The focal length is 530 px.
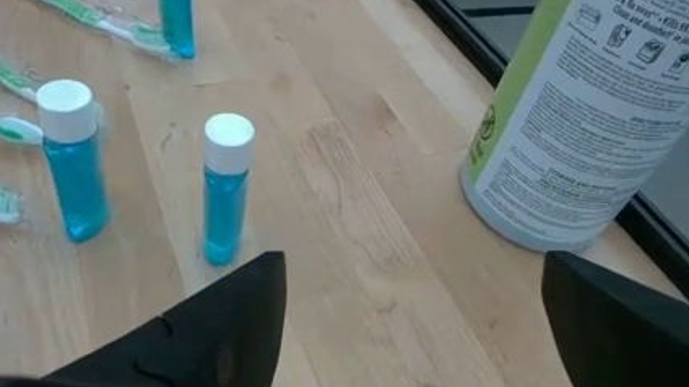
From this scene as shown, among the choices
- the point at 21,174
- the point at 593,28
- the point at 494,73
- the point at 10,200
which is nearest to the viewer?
the point at 593,28

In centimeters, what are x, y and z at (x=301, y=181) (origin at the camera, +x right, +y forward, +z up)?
(-2.8, 34.8, 0.8)

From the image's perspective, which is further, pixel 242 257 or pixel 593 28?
pixel 242 257

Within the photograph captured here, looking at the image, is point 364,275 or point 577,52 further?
point 364,275

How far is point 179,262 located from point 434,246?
0.153m

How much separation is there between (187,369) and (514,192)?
285 mm

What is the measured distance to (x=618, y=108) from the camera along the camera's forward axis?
9.99 inches

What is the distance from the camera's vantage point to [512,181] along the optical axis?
12.42 inches

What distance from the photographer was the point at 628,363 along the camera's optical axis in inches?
3.01

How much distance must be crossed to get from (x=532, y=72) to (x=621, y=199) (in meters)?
0.098

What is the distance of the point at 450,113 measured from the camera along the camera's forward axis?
429mm

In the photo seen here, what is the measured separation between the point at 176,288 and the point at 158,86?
0.171 meters

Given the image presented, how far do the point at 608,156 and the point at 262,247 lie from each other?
19.9 cm

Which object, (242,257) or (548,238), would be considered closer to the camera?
(242,257)

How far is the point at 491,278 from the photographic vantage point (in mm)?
322

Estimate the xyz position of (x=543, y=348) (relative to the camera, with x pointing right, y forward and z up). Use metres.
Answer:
(0.113, 0.295, -0.088)

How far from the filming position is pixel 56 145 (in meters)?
0.244

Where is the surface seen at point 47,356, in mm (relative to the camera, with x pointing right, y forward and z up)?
(-137, 247, -75)

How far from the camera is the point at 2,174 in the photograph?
30.9 centimetres

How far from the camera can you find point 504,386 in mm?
276

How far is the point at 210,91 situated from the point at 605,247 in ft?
0.996

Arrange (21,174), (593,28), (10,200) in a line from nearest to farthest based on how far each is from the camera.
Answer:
1. (593,28)
2. (10,200)
3. (21,174)

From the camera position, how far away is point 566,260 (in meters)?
0.098
